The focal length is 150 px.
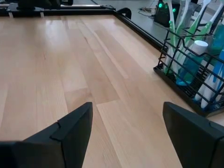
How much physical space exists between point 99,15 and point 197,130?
714 millimetres

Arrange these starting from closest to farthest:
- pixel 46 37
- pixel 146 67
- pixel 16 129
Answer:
pixel 16 129, pixel 146 67, pixel 46 37

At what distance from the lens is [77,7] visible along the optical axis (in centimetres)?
69.0

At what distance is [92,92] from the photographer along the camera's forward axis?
287 millimetres

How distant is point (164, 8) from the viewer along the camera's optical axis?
10.773ft

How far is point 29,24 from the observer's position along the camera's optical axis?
52.9 cm

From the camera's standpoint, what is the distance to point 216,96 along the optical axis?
23.0 centimetres

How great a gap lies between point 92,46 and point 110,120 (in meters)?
0.264

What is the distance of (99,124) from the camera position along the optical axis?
23.3 cm

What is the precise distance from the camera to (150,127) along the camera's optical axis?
0.235 m

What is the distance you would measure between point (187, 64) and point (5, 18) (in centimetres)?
63.0

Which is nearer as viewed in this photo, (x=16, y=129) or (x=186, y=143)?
(x=186, y=143)

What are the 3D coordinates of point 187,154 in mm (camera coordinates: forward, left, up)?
(78, -39, -37)

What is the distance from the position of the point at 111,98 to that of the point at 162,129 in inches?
3.99

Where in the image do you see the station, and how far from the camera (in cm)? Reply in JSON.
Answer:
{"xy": [204, 60], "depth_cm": 26.1}

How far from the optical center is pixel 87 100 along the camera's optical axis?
0.887 ft

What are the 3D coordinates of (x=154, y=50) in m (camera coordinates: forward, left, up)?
(0.450, -0.129, 0.102)

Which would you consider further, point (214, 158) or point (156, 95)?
point (156, 95)
